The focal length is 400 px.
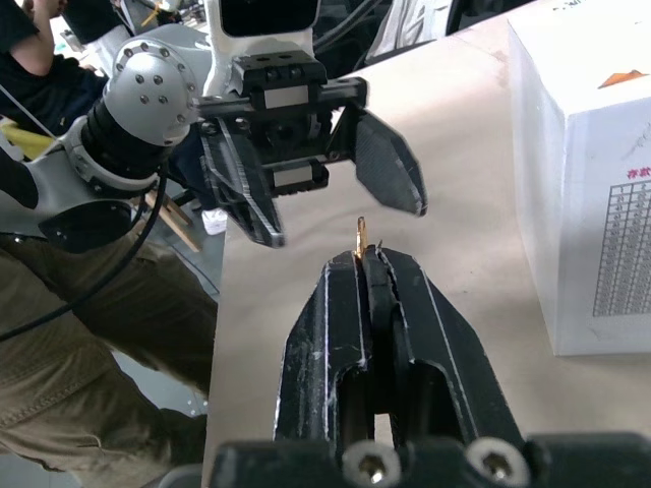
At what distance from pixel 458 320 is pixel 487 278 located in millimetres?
205

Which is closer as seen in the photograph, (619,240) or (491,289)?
(619,240)

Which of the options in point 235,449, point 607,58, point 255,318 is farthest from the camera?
point 255,318

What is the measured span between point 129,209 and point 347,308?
302 mm

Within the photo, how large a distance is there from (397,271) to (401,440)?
0.030 m

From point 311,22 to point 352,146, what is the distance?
0.061m

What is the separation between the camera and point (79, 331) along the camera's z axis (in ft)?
1.754

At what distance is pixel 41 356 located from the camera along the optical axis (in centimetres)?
47.7

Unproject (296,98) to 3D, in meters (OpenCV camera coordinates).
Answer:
(-0.011, -0.065, 0.180)

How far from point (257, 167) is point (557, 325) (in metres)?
0.159

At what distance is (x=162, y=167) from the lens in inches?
11.99

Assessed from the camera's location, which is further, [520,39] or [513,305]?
[513,305]

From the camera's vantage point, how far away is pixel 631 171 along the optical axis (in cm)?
12.7

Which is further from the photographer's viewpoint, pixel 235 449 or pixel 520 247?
pixel 520 247

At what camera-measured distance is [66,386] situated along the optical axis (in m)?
0.508

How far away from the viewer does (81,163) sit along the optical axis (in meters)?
0.281

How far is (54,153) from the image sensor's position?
0.936ft

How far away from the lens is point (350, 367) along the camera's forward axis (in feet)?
0.200

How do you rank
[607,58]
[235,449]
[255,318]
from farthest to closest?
[255,318] > [607,58] > [235,449]

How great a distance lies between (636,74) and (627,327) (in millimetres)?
115

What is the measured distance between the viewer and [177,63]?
24.0 cm

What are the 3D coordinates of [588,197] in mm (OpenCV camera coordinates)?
(93, -16, 139)

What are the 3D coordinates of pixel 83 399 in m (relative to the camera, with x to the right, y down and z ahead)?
(-0.314, 0.207, 0.527)
